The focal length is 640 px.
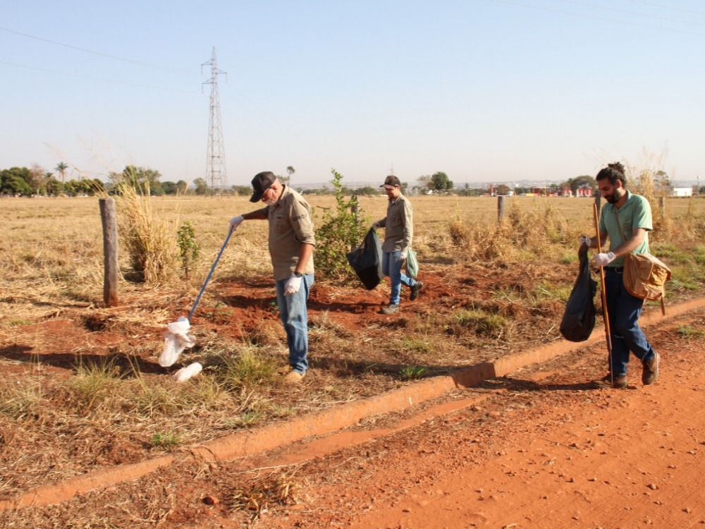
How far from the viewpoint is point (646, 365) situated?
214 inches

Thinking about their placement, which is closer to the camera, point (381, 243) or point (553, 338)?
point (553, 338)

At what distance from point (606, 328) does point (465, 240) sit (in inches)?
313

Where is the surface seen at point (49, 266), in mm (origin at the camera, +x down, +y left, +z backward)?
(28, 4879, -10297)

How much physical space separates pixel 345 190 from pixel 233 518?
6.87 m

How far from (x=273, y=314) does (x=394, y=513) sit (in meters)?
4.56

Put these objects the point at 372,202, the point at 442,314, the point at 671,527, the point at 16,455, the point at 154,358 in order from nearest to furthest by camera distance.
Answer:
1. the point at 671,527
2. the point at 16,455
3. the point at 154,358
4. the point at 442,314
5. the point at 372,202

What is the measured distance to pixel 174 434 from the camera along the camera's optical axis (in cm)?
434

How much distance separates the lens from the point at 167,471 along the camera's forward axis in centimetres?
395

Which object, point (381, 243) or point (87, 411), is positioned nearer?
point (87, 411)

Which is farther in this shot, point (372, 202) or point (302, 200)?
point (372, 202)

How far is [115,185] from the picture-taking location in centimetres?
898

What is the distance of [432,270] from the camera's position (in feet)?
37.4

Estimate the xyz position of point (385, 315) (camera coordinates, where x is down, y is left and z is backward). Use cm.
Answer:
(64, -42, -804)

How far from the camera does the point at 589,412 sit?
16.3 feet

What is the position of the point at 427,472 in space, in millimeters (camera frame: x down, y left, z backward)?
(1295, -467, -3973)

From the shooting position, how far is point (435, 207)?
40.9 metres

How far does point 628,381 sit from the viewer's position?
18.8 ft

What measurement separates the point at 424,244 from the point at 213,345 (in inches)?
343

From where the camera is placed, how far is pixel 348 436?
469cm

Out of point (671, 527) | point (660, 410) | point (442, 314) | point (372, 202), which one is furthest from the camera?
point (372, 202)

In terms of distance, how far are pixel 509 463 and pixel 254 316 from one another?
4227mm

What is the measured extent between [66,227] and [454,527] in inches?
762
